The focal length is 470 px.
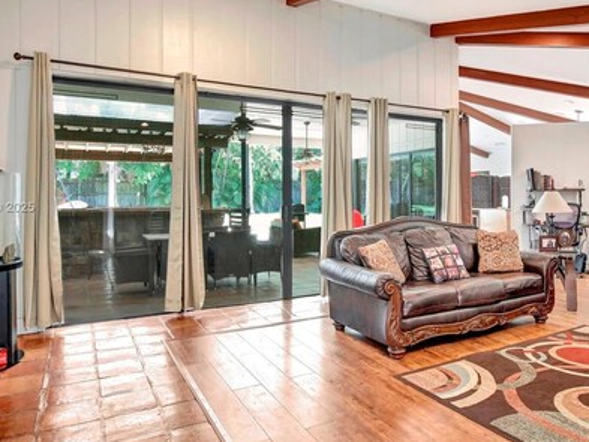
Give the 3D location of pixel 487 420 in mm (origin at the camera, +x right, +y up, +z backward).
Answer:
(1077, -1105, -2592)

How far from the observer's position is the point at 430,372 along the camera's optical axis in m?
3.32

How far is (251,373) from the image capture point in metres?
3.39

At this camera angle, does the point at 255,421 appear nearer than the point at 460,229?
Yes

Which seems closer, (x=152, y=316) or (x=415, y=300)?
(x=415, y=300)

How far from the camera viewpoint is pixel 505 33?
5.98 meters

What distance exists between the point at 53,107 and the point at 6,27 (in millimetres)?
737

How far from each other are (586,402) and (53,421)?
3.10 m

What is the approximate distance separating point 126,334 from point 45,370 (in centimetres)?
86

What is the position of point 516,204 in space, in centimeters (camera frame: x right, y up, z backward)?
(413, 31, -853)

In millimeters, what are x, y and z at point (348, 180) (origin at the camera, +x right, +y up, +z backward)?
(659, 491, -5647)

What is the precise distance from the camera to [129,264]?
506cm

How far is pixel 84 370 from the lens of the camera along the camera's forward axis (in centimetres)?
351

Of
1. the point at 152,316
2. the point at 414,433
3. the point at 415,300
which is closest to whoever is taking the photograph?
the point at 414,433

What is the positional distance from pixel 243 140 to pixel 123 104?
4.23 ft

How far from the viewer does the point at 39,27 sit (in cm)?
431

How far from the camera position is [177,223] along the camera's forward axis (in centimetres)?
482

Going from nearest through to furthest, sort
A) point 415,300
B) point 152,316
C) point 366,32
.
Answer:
1. point 415,300
2. point 152,316
3. point 366,32

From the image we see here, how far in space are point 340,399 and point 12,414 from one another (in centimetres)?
192

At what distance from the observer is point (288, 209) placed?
557 cm

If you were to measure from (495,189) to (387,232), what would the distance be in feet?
26.1

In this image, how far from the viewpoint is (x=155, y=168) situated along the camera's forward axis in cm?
496

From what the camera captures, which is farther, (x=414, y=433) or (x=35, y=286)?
(x=35, y=286)
